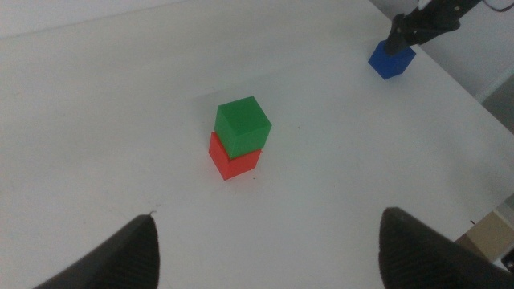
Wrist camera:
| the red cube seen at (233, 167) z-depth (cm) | 47.3 |
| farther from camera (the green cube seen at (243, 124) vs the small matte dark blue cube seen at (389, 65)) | small matte dark blue cube |
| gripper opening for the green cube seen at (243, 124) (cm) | 6.6 |
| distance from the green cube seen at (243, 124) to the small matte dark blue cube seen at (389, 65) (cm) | 35.0 |
